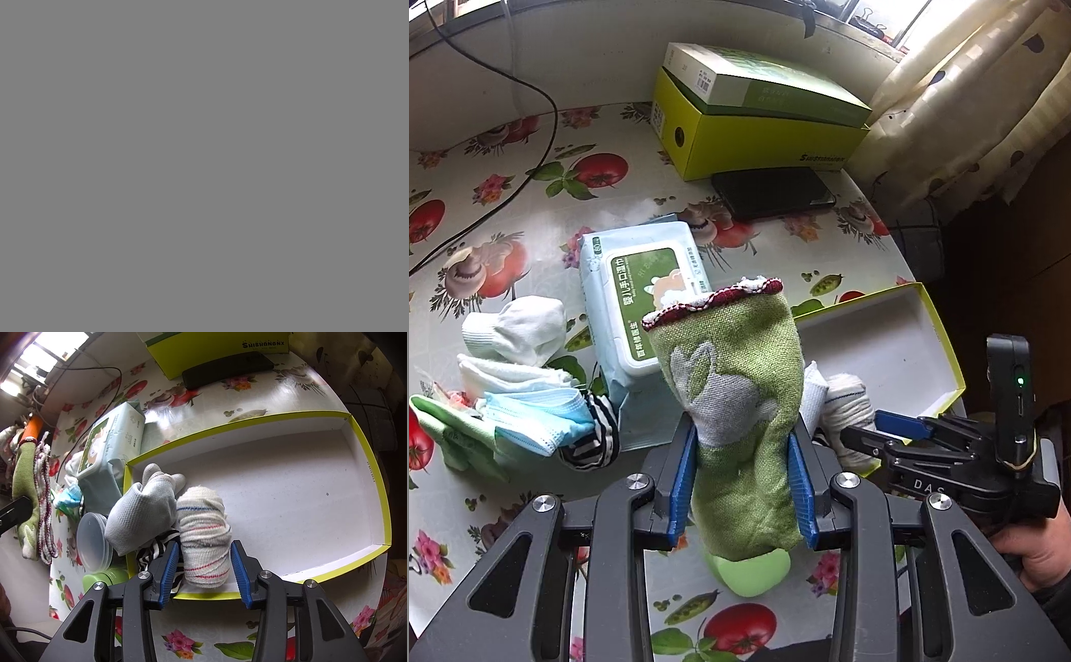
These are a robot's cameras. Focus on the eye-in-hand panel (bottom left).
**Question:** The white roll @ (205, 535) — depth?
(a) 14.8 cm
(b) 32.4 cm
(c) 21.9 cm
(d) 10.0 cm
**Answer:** d

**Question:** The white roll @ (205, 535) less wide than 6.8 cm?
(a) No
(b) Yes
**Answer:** b

